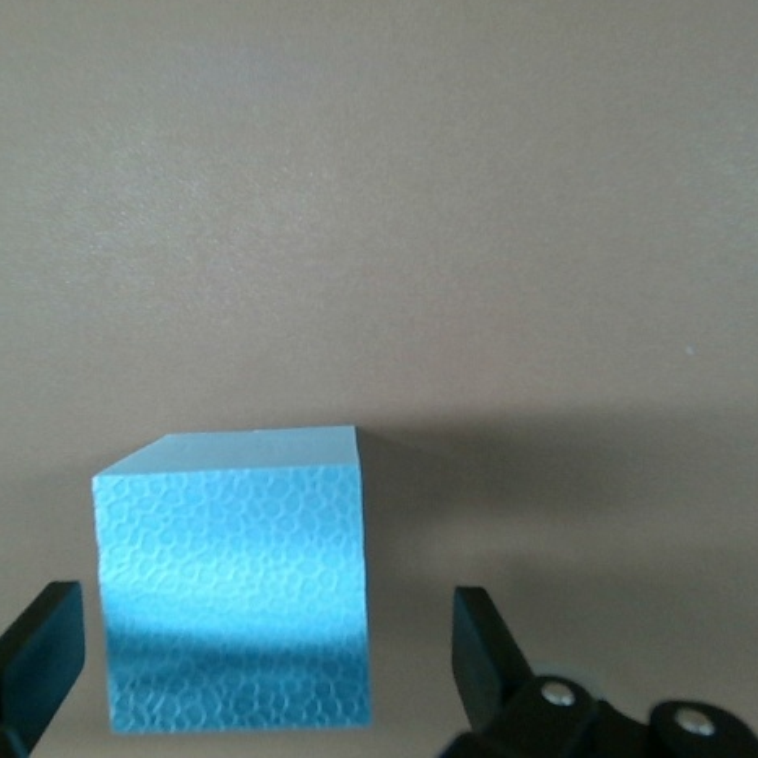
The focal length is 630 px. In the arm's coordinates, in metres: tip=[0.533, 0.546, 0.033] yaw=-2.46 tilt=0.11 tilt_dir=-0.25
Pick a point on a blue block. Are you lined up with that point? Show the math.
Blue block: pixel (233, 583)
Going straight down, the gripper lands at: (273, 599)
Offset right in the picture ≈ -0.004 m
Offset up in the picture ≈ 0.015 m
Picture right, in the arm's axes = (cos(yaw), sin(yaw)) = (cos(-2.46), sin(-2.46)) = (-0.777, -0.630)
Picture up, in the arm's axes = (-sin(yaw), cos(yaw)) = (0.630, -0.777)
Move = offset right × picture right + offset up × picture up = -0.004 × (-0.777, -0.630) + 0.015 × (0.630, -0.777) = (0.013, -0.009) m
Target = tip + move = (0.533, 0.546) + (0.013, -0.009) = (0.546, 0.537) m
Distance to move = √(0.013² + (-0.009)²) = 0.016 m
Lined up (within 0.02 m)? 0.016 < 0.02, so yes
